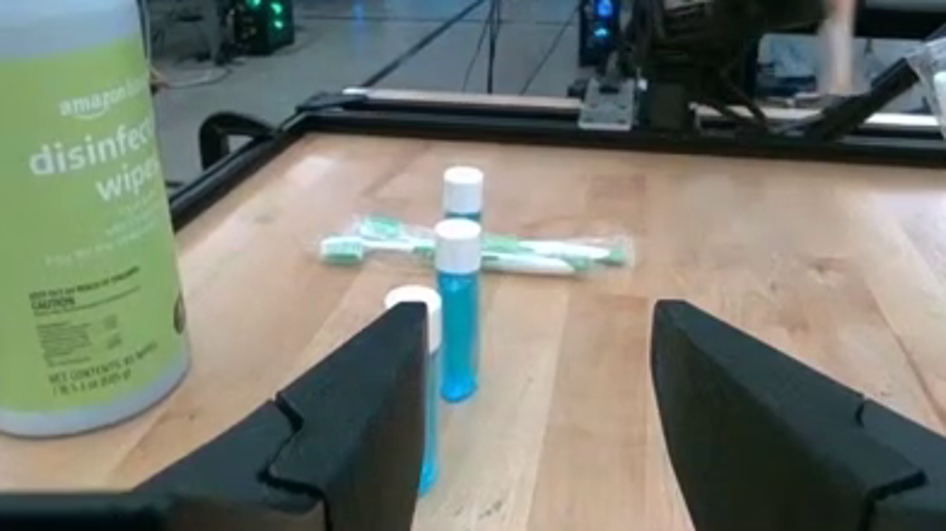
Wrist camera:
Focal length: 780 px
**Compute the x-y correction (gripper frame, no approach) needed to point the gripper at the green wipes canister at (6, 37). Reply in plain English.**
19.5 centimeters to the left and 0.7 centimeters up to line up with the green wipes canister.

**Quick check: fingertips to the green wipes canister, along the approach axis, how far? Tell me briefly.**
Around 21.6 centimeters to go.

